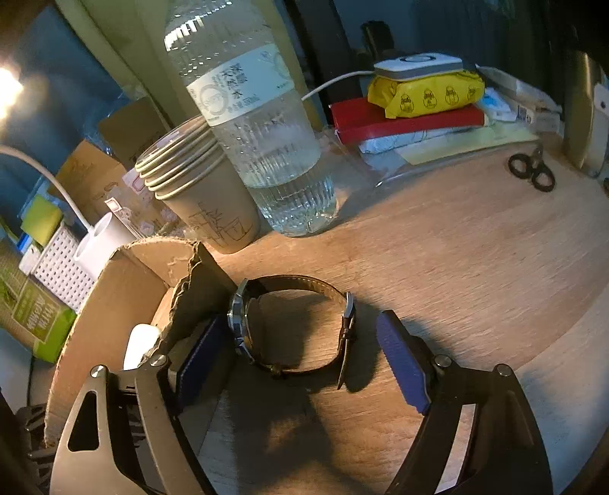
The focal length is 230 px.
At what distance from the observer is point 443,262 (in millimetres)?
132

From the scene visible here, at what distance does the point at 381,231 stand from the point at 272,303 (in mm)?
94

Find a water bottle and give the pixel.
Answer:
[251,126]

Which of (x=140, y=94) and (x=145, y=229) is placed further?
(x=140, y=94)

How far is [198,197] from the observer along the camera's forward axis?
0.153m

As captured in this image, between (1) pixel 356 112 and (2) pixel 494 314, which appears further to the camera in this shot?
(1) pixel 356 112

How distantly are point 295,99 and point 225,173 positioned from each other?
7.3 centimetres

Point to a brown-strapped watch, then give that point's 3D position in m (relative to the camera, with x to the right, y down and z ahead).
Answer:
(289, 324), at (-0.007, 0.047, 0.143)

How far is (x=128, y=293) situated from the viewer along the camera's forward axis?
165 millimetres

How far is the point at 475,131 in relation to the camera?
188 millimetres

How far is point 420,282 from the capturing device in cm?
13.0

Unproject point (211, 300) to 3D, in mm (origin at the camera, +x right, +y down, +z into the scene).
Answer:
(-46, 27, 113)

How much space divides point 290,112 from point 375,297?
121 millimetres

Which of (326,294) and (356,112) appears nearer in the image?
(326,294)

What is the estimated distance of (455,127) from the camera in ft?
0.629

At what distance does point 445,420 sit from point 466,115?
0.904 ft

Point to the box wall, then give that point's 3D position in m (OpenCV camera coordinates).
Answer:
[126, 289], at (-0.155, 0.036, 0.163)

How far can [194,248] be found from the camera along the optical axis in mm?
107

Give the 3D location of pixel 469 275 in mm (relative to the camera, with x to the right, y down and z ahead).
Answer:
(106, 16, 119)

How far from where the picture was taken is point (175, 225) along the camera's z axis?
204 mm

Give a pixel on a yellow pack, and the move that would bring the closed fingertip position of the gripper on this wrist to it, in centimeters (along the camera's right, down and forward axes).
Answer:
(423, 95), offset (12.0, -18.9, 4.3)
